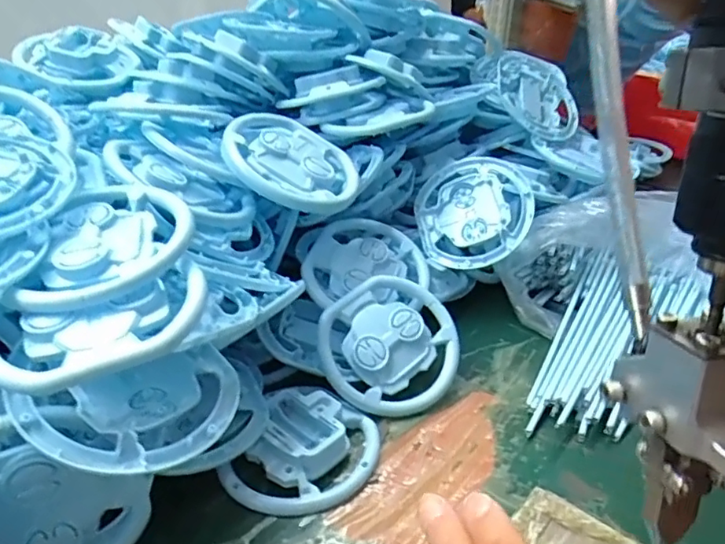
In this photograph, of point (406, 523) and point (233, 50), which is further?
point (233, 50)

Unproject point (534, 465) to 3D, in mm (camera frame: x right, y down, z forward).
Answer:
(110, 124, 358)

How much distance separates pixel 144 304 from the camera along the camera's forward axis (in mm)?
271

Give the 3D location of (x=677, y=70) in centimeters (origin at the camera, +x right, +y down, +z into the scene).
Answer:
(6.7, -4.3, 12.0)

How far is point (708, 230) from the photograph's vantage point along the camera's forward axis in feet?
0.428

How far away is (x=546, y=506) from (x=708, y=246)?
0.217m

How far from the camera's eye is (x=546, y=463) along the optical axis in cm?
36.0

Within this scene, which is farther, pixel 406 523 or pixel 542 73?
pixel 542 73

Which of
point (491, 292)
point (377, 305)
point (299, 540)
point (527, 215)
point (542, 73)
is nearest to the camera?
point (299, 540)

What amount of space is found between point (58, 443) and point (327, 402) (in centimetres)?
17.6

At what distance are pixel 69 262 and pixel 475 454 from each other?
26.6cm

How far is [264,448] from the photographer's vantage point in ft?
1.153

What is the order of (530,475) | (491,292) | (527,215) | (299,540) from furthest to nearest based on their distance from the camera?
(491,292), (527,215), (530,475), (299,540)

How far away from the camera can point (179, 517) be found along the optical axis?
32.2 cm

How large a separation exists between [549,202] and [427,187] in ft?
0.353

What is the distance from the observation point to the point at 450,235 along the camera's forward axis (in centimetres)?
50.1

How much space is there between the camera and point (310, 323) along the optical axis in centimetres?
45.0

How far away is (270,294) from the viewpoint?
1.168ft

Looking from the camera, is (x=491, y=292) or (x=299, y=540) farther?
(x=491, y=292)

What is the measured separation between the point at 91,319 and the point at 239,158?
6.55 inches

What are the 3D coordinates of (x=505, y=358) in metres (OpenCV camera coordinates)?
(0.115, 0.069, 0.453)

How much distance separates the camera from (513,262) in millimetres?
488

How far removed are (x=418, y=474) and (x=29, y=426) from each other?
0.723 ft
